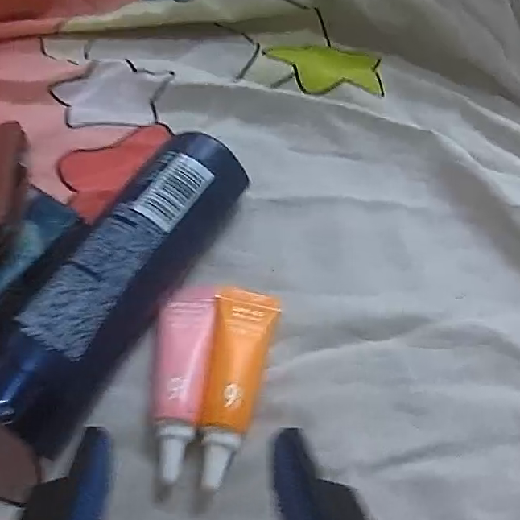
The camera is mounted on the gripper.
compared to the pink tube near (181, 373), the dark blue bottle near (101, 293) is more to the left in this shot.
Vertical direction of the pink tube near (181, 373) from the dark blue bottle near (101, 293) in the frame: down
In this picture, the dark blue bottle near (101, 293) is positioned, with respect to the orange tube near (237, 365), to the left.
